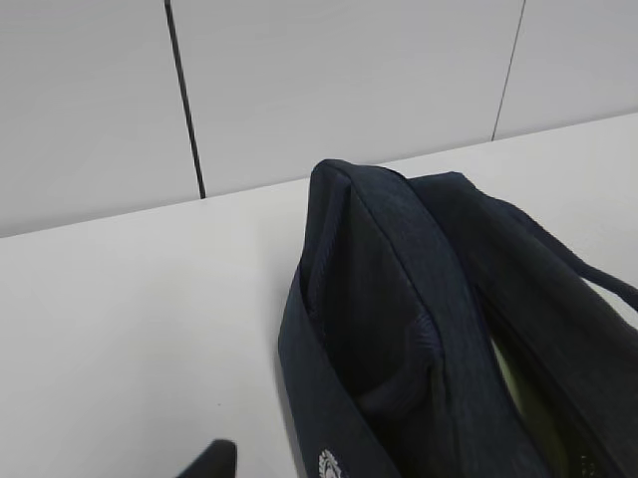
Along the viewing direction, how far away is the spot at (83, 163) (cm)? It's roughly 48.6 cm from the lens.
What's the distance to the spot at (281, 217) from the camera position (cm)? About 53.2 cm from the camera.
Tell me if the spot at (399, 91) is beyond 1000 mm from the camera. No
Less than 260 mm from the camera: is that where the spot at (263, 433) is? No
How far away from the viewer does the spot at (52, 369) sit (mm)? It's roughly 390 mm from the lens.
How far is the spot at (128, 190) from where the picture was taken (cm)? Roughly 52.0 cm.
